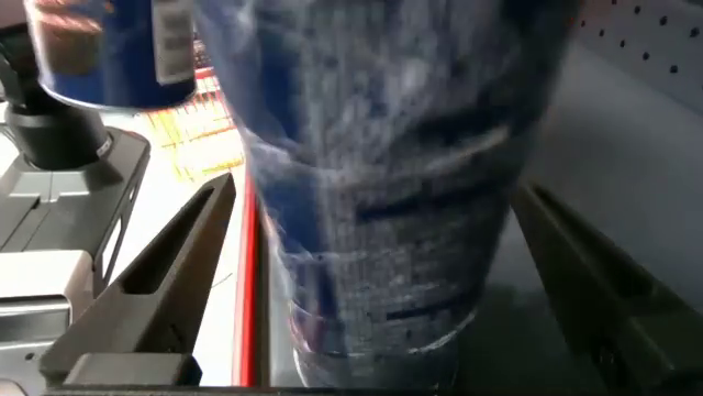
Depth check: is the spot at [701, 234] in front of the spot at [671, 309] from the camera's point of view? Reply YES or NO.
Answer:
NO
How far apart are the spot at [671, 309] and the spot at [38, 190] in real space, point to point? Round it. Reply in plain English.
Answer:
51 cm or so.
Give the depth of the spot at [693, 176] relative to the camera. Round it. Reply in plain English.
Answer:
23 cm, roughly.
Can you tell how far the spot at [668, 362] is from the camera? Round it. Reply in plain English.
Answer:
Roughly 6 cm from the viewpoint.
Camera-to-spot at [129, 160] range? Round it. Reply in plain English.
Answer:
It's about 45 cm away.
The spot at [38, 190]: less than 20 cm from camera? Reply YES or NO.
Answer:
NO
Give the depth of the spot at [677, 165] relative to the camera. Round it. Reply in plain English.
Answer:
About 24 cm.
